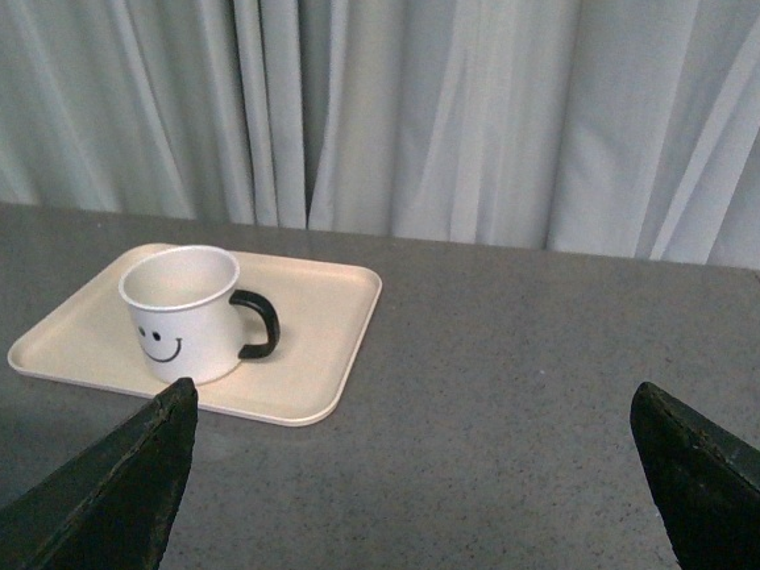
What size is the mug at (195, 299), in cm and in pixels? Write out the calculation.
Physical size ≈ 12.0 cm
Endpoints: (175, 248), (226, 374)
Size in pixels = √((226 − 175)² + (374 − 248)²) = 136 px
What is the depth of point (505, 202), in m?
0.63
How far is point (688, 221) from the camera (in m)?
0.57
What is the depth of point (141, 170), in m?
0.72
